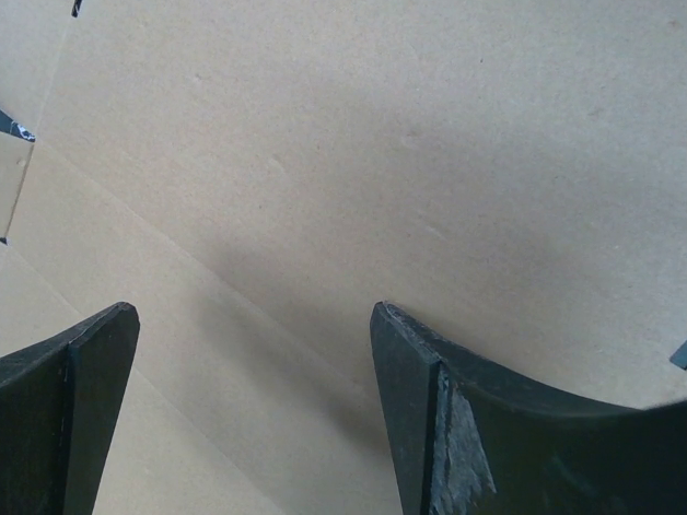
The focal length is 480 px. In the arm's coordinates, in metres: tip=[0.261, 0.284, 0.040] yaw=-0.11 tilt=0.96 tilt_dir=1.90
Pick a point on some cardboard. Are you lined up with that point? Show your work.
Cardboard: pixel (450, 153)
Where the gripper would land if lowered straight down: (286, 304)
Offset right in the image ≈ 0.056 m
Offset up in the image ≈ 0.048 m
Image right, in the arm's axes = (cos(yaw), sin(yaw)) = (cos(-0.11), sin(-0.11)) = (0.994, -0.110)
Image up, in the arm's axes = (-sin(yaw), cos(yaw)) = (0.110, 0.994)
Move = offset right × image right + offset up × image up = 0.056 × (0.994, -0.110) + 0.048 × (0.110, 0.994) = (0.061, 0.042) m
New position = tip + move = (0.261, 0.284) + (0.061, 0.042) = (0.322, 0.326) m
Distance to move = √(0.061² + 0.042²) = 0.074 m
Lined up (within 0.02 m)? 0.074 ≥ 0.02, so no
